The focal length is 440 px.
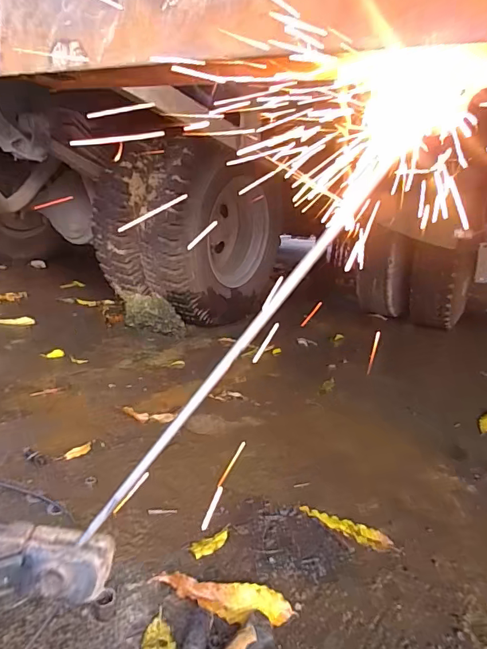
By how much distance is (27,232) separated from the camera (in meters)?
2.382

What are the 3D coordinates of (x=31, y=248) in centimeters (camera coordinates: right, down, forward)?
(-117.4, -42.0, 241.7)

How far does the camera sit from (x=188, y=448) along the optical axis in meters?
0.884

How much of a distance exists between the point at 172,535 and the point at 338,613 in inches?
9.74

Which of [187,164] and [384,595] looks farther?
[187,164]

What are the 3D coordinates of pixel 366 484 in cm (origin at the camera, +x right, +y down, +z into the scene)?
(23.2, 30.1, 82.2)

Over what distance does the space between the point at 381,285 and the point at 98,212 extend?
1.260 m

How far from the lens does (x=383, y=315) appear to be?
2.209 m

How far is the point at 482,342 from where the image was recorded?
213.3 centimetres

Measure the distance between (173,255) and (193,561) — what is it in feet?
3.392

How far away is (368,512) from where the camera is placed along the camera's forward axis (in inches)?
29.25

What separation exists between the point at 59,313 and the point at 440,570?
4.898 feet

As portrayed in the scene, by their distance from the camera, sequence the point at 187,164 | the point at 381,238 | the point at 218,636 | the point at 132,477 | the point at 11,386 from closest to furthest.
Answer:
the point at 132,477, the point at 218,636, the point at 11,386, the point at 187,164, the point at 381,238

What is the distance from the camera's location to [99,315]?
169.2 cm

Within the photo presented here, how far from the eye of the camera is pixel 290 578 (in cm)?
58.9

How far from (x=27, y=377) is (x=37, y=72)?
95.3cm

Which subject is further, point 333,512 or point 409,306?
point 409,306

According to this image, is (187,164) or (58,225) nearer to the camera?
(187,164)

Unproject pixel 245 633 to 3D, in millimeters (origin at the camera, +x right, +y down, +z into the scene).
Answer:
(2, 343, 483)

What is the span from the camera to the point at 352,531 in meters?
0.690

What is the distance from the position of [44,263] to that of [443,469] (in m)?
2.282

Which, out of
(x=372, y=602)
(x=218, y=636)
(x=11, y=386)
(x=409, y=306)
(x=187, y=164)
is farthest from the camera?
(x=409, y=306)

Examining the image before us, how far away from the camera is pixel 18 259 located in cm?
241.1
